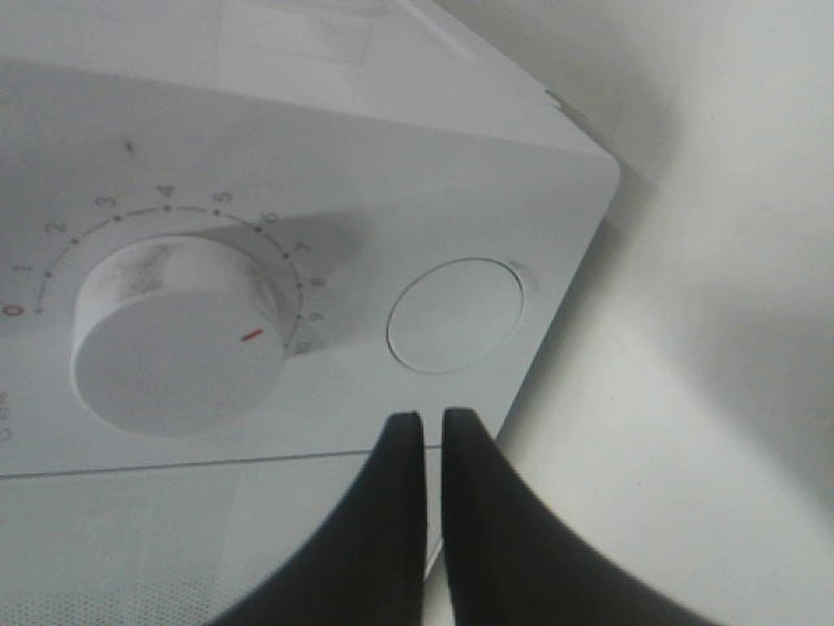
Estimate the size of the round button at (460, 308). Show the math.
Real size ≈ 3.5 cm
Opposite edges: (405, 363), (503, 266)
Apparent size = √((503 - 405)² + (363 - 266)²) = 138 px
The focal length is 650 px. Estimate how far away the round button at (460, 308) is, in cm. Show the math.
Depth = focal length · real size / apparent size = 650 · 3.5 / 138 = 16.5 cm
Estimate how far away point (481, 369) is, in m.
0.176
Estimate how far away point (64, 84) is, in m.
0.103
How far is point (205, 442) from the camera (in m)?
0.158
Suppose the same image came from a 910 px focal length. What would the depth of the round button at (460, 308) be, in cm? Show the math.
Depth = focal length · real size / apparent size = 910 · 3.5 / 138 = 23.1 cm
